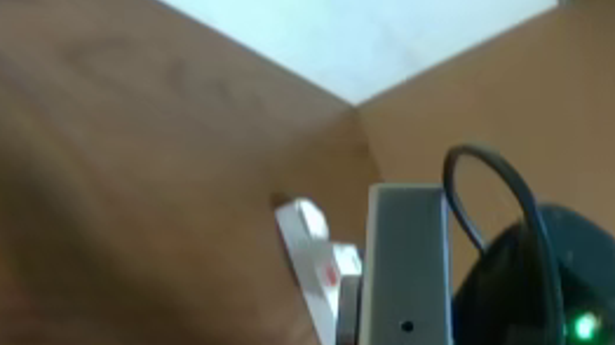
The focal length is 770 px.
the spot at pixel (308, 76) distance to camera ... 105.1 centimetres
point-to-point distance the spot at pixel (308, 76)–the spot at pixel (604, 308) ... 82.9 centimetres
further back: the spot at pixel (517, 95) or the spot at pixel (12, 240) ... the spot at pixel (517, 95)
viewer distance to the spot at pixel (548, 325) ... 24.7 centimetres
